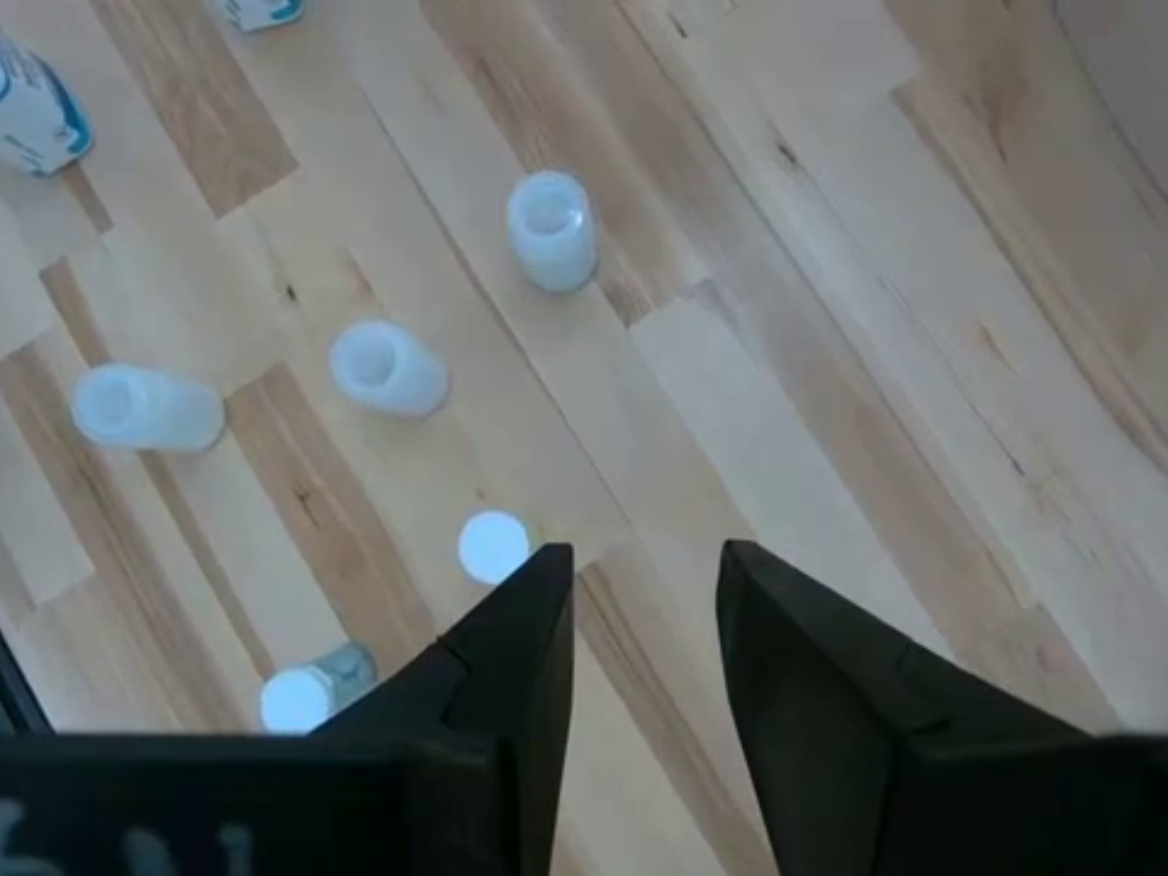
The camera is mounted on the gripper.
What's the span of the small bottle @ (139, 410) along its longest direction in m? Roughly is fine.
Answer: 0.06 metres.
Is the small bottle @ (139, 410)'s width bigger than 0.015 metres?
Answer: Yep.
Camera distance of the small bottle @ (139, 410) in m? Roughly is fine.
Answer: 0.30 metres.
